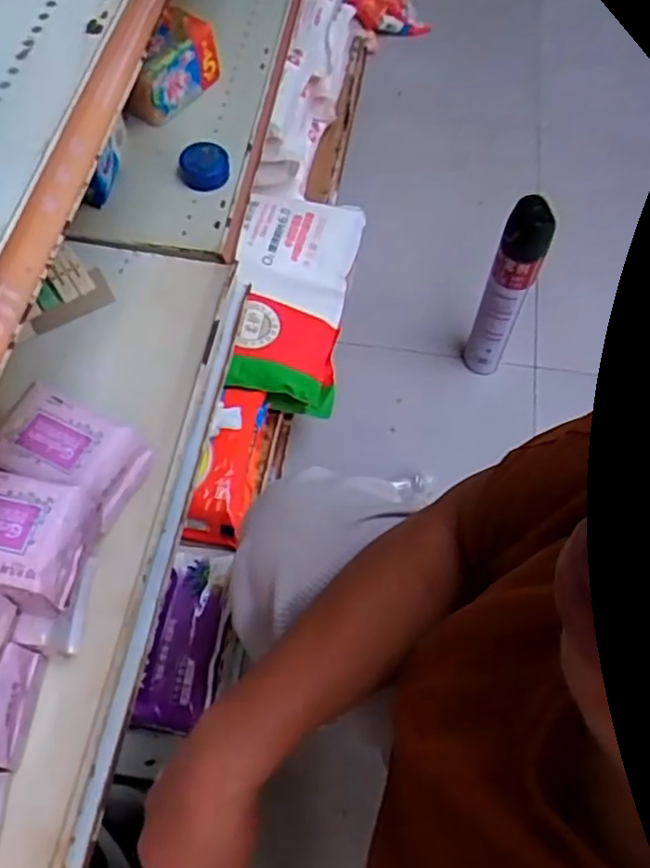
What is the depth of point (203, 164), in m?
0.753
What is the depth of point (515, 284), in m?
0.992
